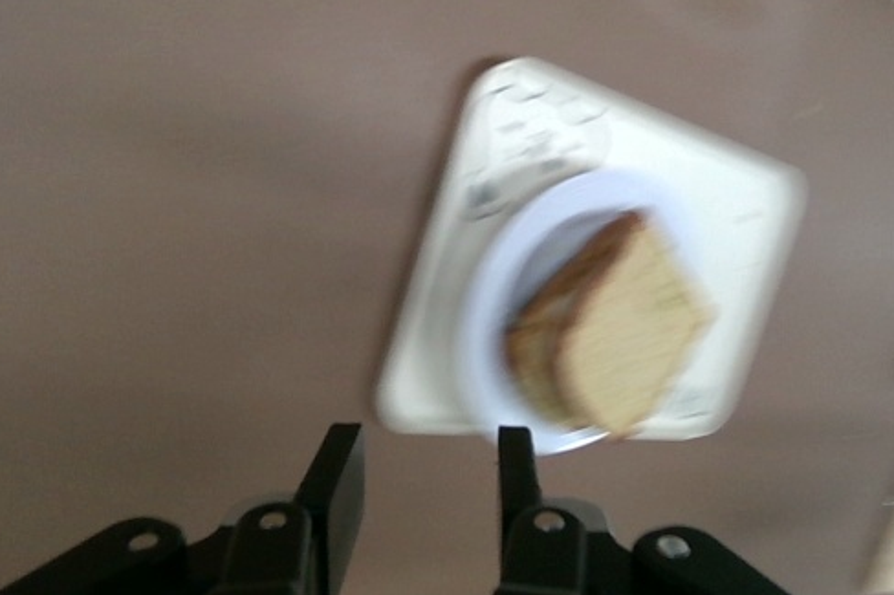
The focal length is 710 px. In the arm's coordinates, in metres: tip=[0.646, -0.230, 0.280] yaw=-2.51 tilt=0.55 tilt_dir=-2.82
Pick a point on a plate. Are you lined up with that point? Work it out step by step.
Plate: at (556, 224)
Where the gripper would land: (202, 234)
Offset right in the picture ≈ 0.251 m
Offset up in the picture ≈ -0.033 m
Picture right, in the arm's axes = (cos(yaw), sin(yaw)) = (cos(-2.51), sin(-2.51)) = (-0.807, -0.590)
Picture up, in the arm's axes = (-sin(yaw), cos(yaw)) = (0.590, -0.807)
Move = offset right × picture right + offset up × picture up = 0.251 × (-0.807, -0.590) + (-0.033) × (0.590, -0.807) = (-0.222, -0.121) m
Target = tip + move = (0.646, -0.230) + (-0.222, -0.121) = (0.424, -0.351) m
Length of the move = √((-0.222)² + (-0.121)²) = 0.253 m
Lined up (within 0.02 m)? 0.253 ≥ 0.02, so no
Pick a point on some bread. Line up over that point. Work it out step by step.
Bread: at (598, 348)
Where the gripper would land: (202, 234)
Offset right in the picture ≈ 0.240 m
Offset up in the picture ≈ -0.107 m
Picture right, in the arm's axes = (cos(yaw), sin(yaw)) = (cos(-2.51), sin(-2.51)) = (-0.807, -0.590)
Picture up, in the arm's axes = (-sin(yaw), cos(yaw)) = (0.590, -0.807)
Move = offset right × picture right + offset up × picture up = 0.240 × (-0.807, -0.590) + (-0.107) × (0.590, -0.807) = (-0.257, -0.055) m
Target = tip + move = (0.646, -0.230) + (-0.257, -0.055) = (0.389, -0.285) m
Length of the move = √((-0.257)² + (-0.055)²) = 0.263 m
Lined up to begin with (within 0.02 m)? 0.263 ≥ 0.02, so no
